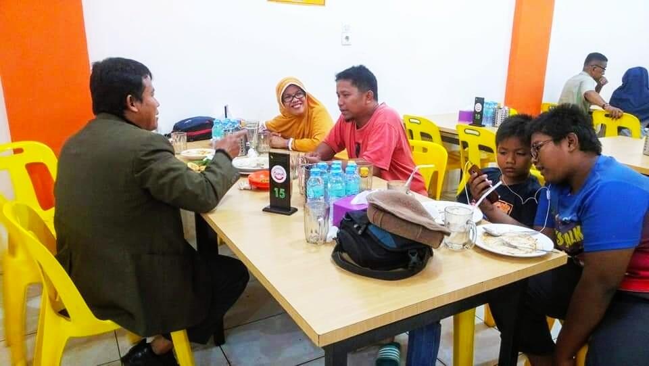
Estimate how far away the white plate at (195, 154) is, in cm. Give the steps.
Edge pixels: (180, 155), (214, 152)
Physical span ≈ 18.2 cm
Span in the image = √((214 - 180)² + (155 - 152)²) = 34 px
Focal length ≈ 460 px
Distance = focal length × physical span / span in the image = 460 × 18.2 / 34 = 246.2 cm
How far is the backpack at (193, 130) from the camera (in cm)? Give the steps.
Edge pixels: (171, 132), (212, 127)
Physical span ≈ 28.7 cm
Span in the image = √((212 - 171)² + (132 - 127)²) = 41 px
Distance = focal length × physical span / span in the image = 460 × 28.7 / 41 = 322.0 cm
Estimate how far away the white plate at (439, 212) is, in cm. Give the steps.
Edge pixels: (427, 211), (482, 214)
Physical span ≈ 18.3 cm
Span in the image = √((482 - 427)² + (214 - 211)²) = 55 px
Distance = focal length × physical span / span in the image = 460 × 18.3 / 55 = 153.1 cm
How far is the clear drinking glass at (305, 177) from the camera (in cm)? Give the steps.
Edge pixels: (312, 163), (302, 196)
Physical span ≈ 12.9 cm
Span in the image = √((312 - 302)² + (196 - 163)²) = 34 px
Distance = focal length × physical span / span in the image = 460 × 12.9 / 34 = 174.5 cm
